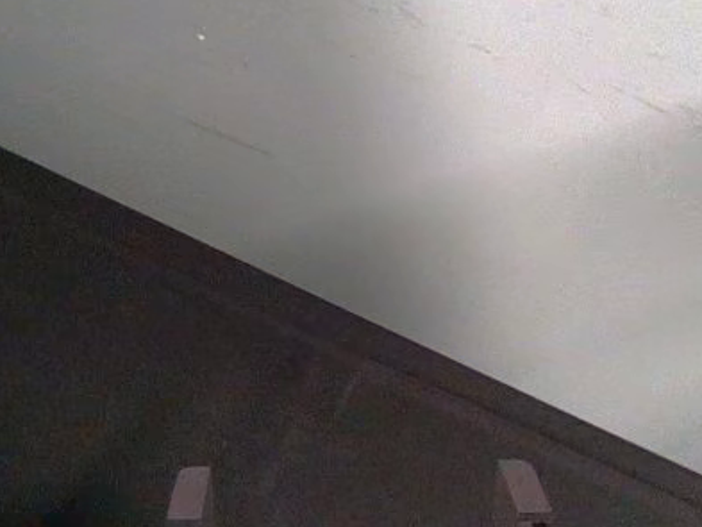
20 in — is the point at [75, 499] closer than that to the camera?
yes
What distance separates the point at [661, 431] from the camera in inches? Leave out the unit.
29.7
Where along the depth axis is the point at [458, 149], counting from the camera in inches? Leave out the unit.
26.8
